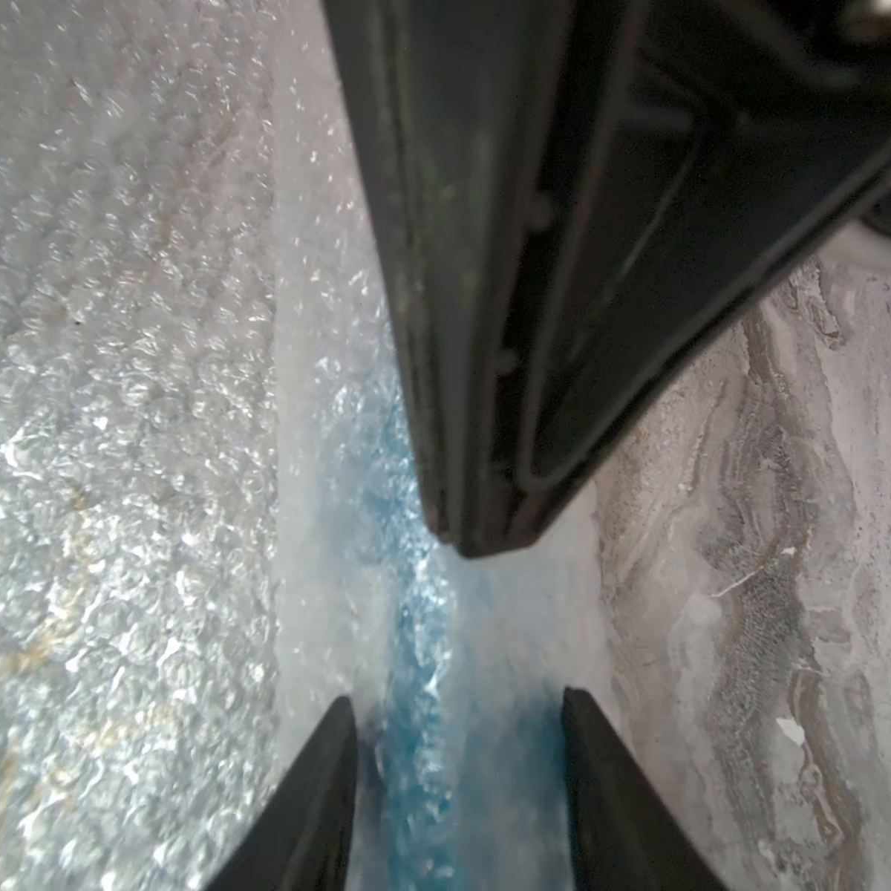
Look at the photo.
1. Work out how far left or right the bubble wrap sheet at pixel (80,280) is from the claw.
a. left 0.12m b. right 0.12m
a.
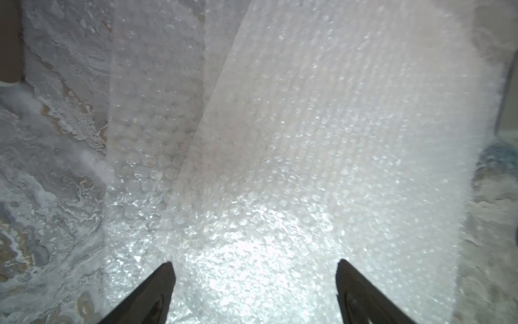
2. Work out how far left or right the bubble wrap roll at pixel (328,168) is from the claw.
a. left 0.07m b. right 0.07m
b.
